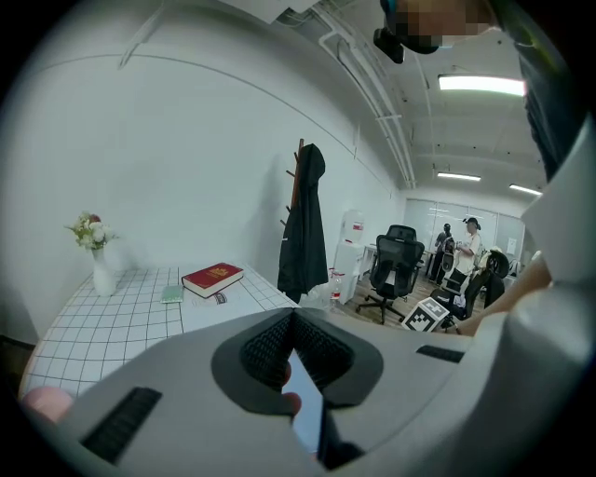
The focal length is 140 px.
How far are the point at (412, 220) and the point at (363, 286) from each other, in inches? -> 150.1 inches.
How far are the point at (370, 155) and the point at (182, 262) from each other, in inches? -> 119.9 inches.
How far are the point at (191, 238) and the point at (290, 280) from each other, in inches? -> 27.2 inches.
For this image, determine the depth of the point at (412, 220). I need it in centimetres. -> 422.7 centimetres.
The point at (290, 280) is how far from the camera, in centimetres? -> 91.6 centimetres.
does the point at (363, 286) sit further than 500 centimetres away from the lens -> Nope.
